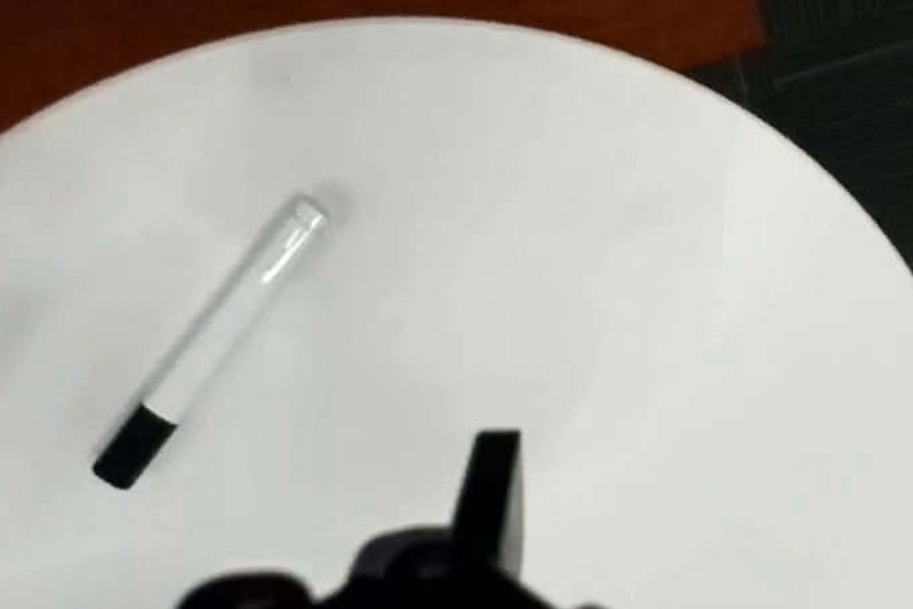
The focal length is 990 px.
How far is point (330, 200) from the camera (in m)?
0.419
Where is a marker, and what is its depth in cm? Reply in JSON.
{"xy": [223, 322], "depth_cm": 41.4}
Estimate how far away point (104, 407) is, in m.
0.415
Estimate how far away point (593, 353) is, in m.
0.467
